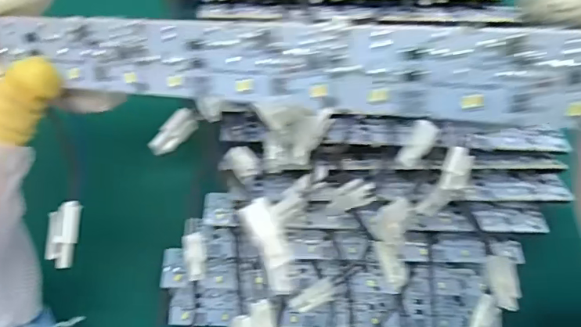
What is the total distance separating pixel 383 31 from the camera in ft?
0.431

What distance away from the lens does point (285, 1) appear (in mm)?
285

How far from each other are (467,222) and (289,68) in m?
0.185

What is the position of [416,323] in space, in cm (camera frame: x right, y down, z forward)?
(7.3, 9.4, 28.3)

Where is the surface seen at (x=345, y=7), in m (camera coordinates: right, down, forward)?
(0.032, -0.092, 0.289)

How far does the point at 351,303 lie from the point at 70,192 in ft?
0.574

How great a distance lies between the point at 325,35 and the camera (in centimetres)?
13.5

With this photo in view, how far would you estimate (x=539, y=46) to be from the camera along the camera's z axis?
4.81 inches

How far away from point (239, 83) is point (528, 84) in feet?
0.257

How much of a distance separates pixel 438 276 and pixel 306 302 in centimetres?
8.4

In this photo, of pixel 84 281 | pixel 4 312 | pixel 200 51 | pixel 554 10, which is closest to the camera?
pixel 554 10

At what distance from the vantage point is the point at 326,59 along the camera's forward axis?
0.138 metres

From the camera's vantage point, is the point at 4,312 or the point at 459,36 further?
the point at 4,312

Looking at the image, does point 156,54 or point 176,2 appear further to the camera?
point 176,2

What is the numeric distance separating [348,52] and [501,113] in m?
0.043

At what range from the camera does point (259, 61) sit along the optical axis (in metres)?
0.143

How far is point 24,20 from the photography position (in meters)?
0.160

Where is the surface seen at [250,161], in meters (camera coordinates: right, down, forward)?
(-0.019, -0.001, 0.218)

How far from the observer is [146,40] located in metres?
0.150

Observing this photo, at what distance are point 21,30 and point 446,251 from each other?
9.47 inches

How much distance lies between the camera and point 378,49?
0.435 feet

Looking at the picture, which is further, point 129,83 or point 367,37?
point 129,83

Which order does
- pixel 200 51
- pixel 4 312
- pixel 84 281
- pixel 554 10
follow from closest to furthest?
pixel 554 10 < pixel 200 51 < pixel 4 312 < pixel 84 281
